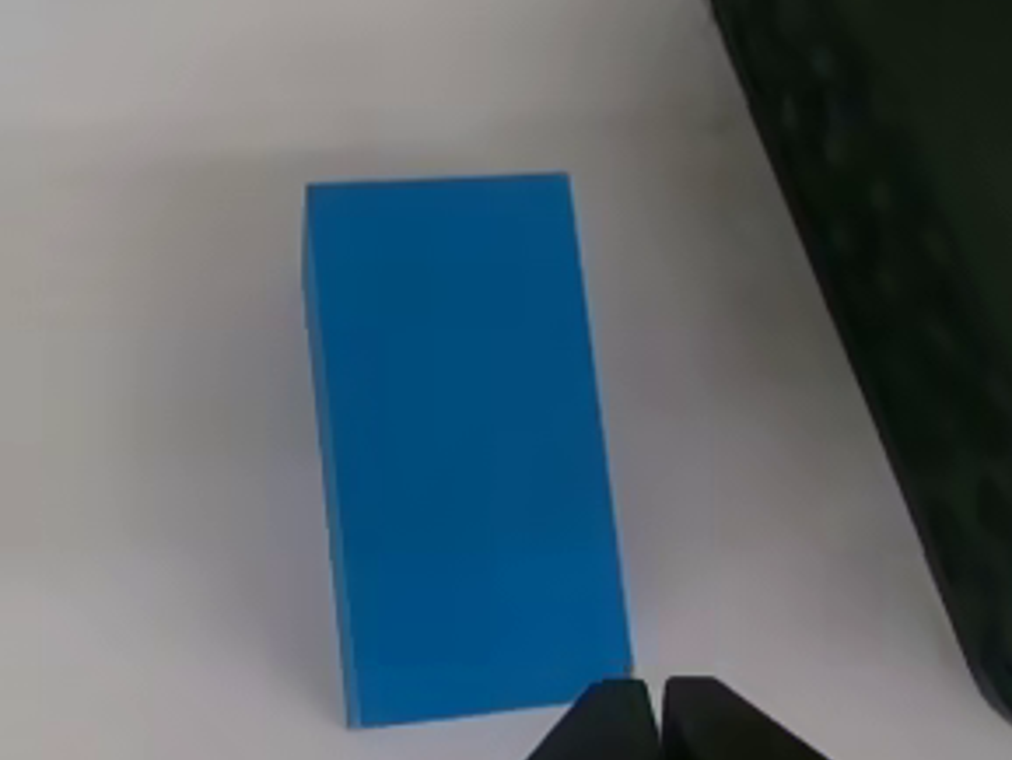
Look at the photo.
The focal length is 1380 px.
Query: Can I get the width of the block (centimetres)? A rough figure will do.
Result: 4 centimeters
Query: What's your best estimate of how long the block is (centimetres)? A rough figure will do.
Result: 8 centimeters
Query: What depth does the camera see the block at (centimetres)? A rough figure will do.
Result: 20 centimeters
